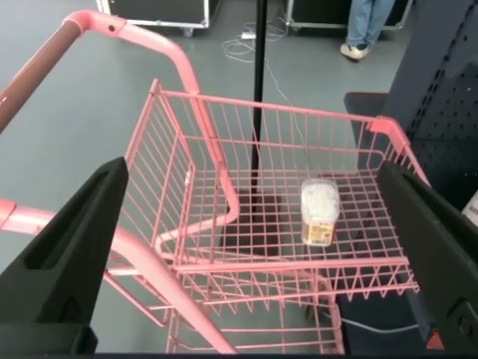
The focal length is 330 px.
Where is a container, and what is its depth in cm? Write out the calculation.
Position in the image: (319, 203)
Opposite edges: (320, 179), (320, 245)
Span in pixels = 245 - 179 = 66 px
True span ≈ 11.3 cm
Distance = focal length × true span / span in pixels = 330 × 11.3 / 66 = 56.5 cm
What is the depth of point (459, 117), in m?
0.592
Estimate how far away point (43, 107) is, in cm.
179.0
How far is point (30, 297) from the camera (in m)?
0.072
